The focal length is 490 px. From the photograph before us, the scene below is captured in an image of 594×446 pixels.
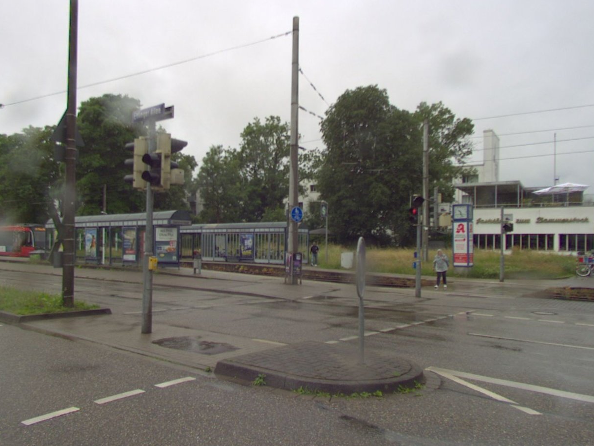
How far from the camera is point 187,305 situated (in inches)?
491

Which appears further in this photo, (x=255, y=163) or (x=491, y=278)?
(x=255, y=163)

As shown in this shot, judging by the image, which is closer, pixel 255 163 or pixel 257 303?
pixel 257 303

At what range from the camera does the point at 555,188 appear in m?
49.7

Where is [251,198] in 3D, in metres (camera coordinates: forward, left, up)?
(69.58, 6.60, 3.35)

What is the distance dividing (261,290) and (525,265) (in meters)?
16.7

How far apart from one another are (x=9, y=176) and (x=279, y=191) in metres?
37.3

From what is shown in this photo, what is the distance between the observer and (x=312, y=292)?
17861 millimetres

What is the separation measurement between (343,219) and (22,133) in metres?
43.8

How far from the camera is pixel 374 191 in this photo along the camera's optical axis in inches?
2005

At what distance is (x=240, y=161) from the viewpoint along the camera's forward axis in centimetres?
7740

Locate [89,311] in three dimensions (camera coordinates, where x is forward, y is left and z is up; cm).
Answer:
(956, 423, -176)

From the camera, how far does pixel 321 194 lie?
55.4m

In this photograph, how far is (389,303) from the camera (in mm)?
15175

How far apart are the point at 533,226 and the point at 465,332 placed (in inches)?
1007

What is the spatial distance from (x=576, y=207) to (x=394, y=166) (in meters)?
16.1

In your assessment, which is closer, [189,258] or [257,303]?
[257,303]

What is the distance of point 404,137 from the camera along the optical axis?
174 ft

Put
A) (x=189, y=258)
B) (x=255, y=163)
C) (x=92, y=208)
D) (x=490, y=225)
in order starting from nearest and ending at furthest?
(x=189, y=258)
(x=490, y=225)
(x=92, y=208)
(x=255, y=163)

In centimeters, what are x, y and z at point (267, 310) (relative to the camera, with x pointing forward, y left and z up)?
(1204, 73, -209)

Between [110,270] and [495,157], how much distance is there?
6546cm

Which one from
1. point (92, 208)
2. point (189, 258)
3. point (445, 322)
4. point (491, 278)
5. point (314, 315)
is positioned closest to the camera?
point (314, 315)

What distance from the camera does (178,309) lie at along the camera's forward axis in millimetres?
11620
